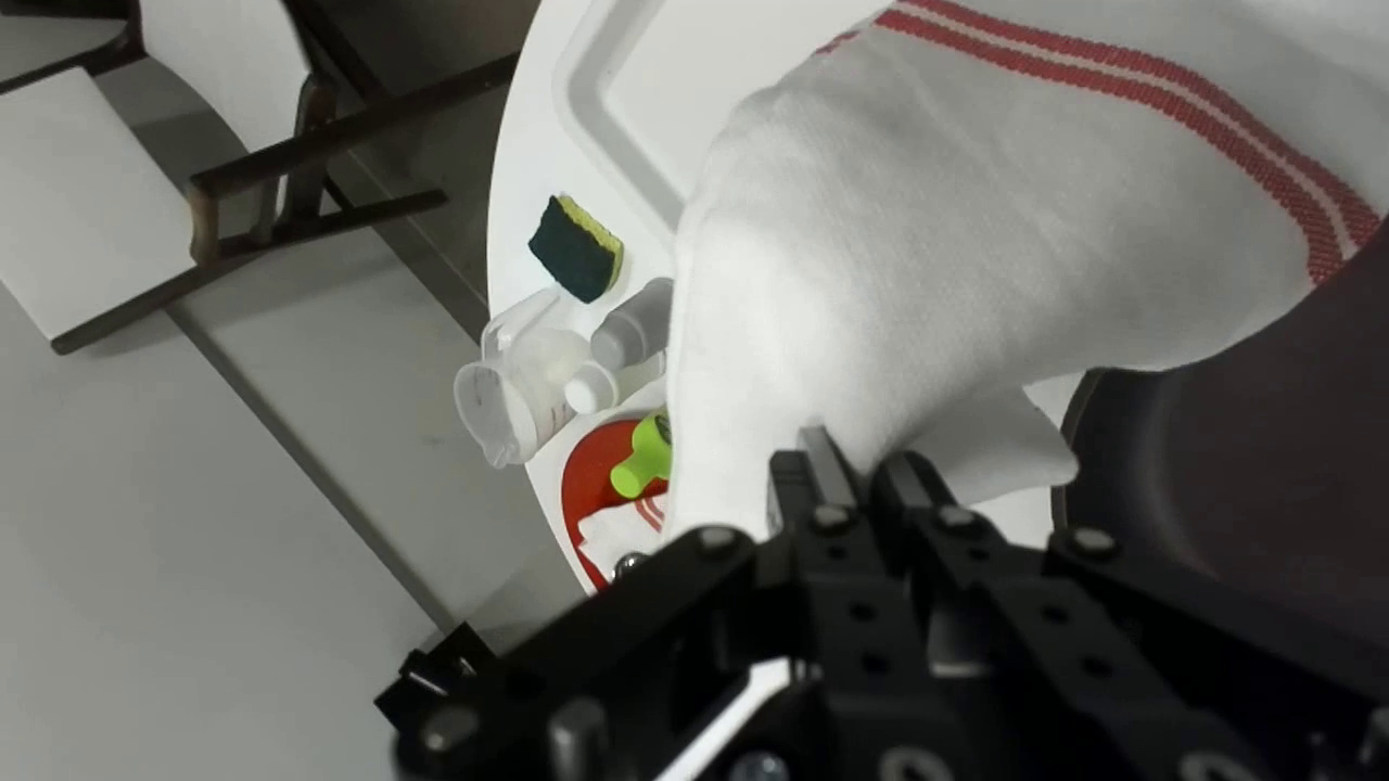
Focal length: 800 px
### Provide the 3D position vector of the sponge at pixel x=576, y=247 in the camera's frame, axes x right, y down, z forward, in meters.
[-0.084, -0.100, 0.554]

